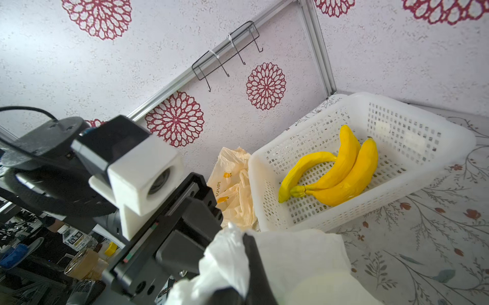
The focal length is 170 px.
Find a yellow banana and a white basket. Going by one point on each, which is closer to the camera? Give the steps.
Yellow banana: pixel (320, 157), depth: about 46.7 cm
White basket: pixel (421, 142), depth: about 31.3 cm
Comparison: 31.3 < 46.7
Closer: white basket
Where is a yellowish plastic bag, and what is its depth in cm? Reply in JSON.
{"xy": [228, 181], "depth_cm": 55.5}
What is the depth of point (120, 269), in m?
0.105
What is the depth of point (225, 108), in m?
0.685
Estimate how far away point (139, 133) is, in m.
0.093
